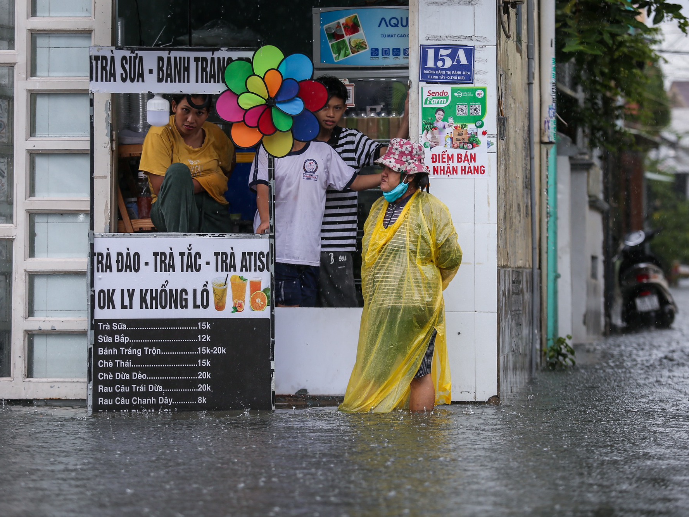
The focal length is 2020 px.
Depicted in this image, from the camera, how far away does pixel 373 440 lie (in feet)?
33.4

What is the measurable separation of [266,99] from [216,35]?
13.2 ft

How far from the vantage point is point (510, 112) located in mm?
15592

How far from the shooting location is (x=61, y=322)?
13.4m

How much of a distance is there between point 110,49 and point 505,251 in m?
3.64

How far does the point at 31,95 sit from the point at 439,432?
429cm

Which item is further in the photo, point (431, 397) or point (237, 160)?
point (237, 160)

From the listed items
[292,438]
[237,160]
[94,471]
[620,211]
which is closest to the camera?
[94,471]

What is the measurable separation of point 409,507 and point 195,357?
16.6 ft

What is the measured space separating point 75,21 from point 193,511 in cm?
684

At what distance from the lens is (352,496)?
7707 millimetres

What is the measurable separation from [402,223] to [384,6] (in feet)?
9.97

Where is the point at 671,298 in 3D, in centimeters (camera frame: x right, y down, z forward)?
(529, 64, 3268)

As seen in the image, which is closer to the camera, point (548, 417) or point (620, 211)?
point (548, 417)

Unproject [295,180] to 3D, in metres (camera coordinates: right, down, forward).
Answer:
(-0.33, -0.52, 13.63)

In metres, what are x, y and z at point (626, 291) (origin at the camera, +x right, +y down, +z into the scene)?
(4.50, 0.52, 32.25)

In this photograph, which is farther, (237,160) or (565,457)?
(237,160)

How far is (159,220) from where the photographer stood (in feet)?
43.8

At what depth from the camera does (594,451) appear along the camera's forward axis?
980cm

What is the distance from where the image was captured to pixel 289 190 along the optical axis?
13.7m

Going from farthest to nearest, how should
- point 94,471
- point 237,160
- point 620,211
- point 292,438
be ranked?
point 620,211, point 237,160, point 292,438, point 94,471

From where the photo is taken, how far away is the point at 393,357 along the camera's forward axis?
12287 millimetres

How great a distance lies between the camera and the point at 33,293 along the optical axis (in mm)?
13500
